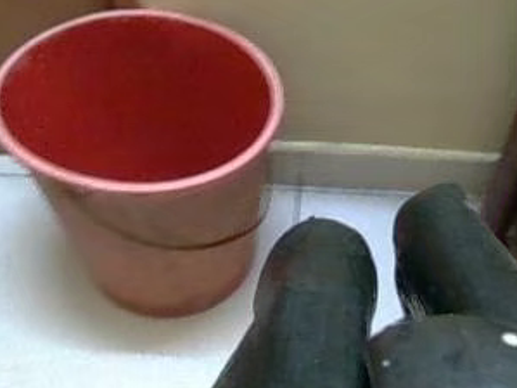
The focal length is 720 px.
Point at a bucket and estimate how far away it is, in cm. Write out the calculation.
Pixel: (140, 113)
Edges: (78, 19), (248, 268)
Apparent span = sqrt((248 - 78)^2 + (268 - 19)^2) = 301 px
True span: about 34.1 cm
Distance from the camera = focal length * true span / apparent span = 720 * 34.1 / 301 = 81.6 cm
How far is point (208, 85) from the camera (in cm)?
82.6
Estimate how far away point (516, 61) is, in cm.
84.0
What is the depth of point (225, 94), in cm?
81.7
